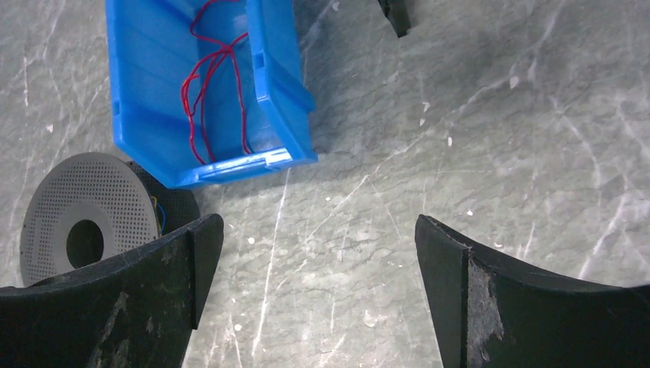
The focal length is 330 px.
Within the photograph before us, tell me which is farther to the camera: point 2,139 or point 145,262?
point 2,139

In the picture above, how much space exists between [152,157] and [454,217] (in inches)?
11.10

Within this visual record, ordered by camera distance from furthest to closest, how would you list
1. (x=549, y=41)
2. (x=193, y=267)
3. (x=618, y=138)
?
(x=549, y=41) → (x=618, y=138) → (x=193, y=267)

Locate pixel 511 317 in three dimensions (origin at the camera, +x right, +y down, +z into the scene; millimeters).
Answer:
(38, 29, 70)

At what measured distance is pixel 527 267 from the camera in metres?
0.086

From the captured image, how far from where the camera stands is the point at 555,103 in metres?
0.283

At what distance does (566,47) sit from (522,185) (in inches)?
4.89

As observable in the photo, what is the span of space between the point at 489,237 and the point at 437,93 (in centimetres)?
13.9

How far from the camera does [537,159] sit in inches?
11.18

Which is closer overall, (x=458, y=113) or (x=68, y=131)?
(x=458, y=113)

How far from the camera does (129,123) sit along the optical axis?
28.9cm

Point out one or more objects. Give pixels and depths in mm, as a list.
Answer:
- desk [499,115]: 296 mm
- blue bin [272,69]: 250 mm

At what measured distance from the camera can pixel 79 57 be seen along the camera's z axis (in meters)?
0.465

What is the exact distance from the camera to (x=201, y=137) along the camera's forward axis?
382mm

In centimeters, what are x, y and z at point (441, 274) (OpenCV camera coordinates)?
(3.8, 3.1, 11.2)

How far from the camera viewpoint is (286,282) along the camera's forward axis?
1.132 feet

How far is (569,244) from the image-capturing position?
0.272 meters

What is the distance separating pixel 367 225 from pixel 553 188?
16.3cm
